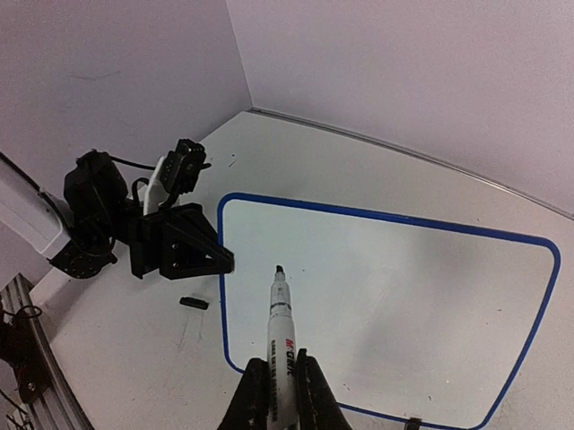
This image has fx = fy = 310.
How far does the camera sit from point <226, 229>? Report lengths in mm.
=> 291mm.
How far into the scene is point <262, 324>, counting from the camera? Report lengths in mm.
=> 303mm.
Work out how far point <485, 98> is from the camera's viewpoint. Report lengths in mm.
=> 421mm.
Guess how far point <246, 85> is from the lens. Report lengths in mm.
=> 805mm.
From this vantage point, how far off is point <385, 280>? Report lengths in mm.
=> 234mm.
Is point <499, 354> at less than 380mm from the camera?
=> Yes.
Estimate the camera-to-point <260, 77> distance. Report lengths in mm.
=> 753mm.
